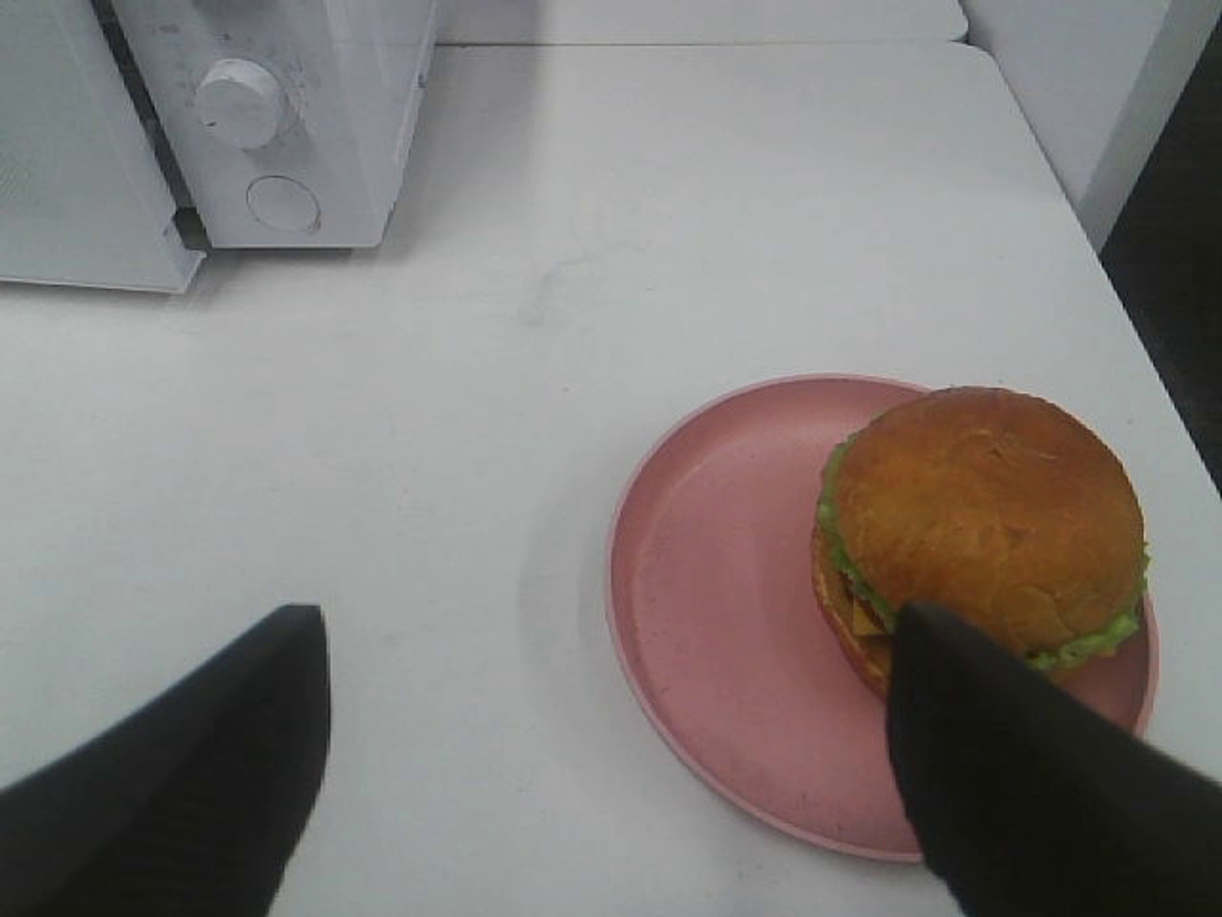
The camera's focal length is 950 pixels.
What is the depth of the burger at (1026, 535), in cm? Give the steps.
Actual size ≈ 10.8 cm
Endpoints: (813, 546), (1143, 529)
Apparent size = √((1143 − 813)² + (546 − 529)²) = 330 px
Distance from the camera = focal length × actual size / apparent size = 950 × 10.8 / 330 = 31.1 cm
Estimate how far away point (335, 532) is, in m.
0.418
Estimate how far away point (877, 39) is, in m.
0.679
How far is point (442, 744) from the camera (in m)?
0.357
